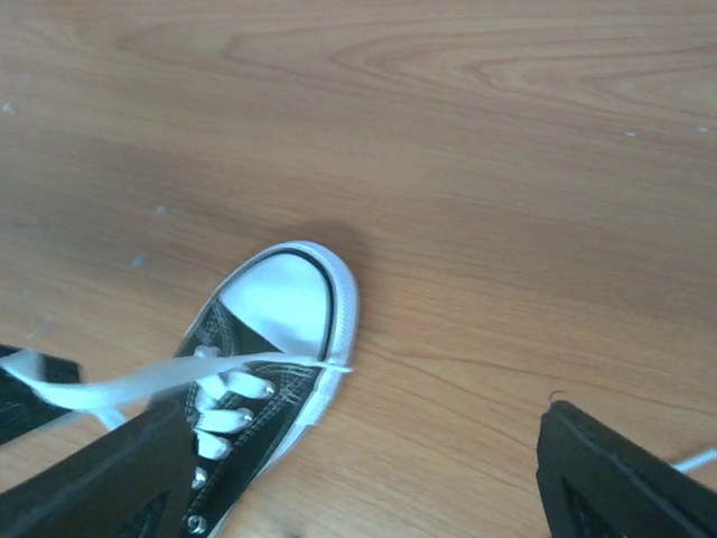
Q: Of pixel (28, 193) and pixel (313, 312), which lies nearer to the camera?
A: pixel (313, 312)
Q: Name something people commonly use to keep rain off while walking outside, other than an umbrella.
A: People commonly wear a raincoat.
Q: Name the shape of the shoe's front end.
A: Rounded
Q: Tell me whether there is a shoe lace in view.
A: Yes, a white one.
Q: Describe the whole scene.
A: A black sneaker with a white toe and white laces rests on a brown wood-grain surface. A loose lace stretches across the shoe, and dark gripper fingers show at the bottom of the view. The rest of the surface is mostly bare, with a few small pale specks.
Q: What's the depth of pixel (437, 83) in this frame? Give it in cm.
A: about 28.9 centimeters
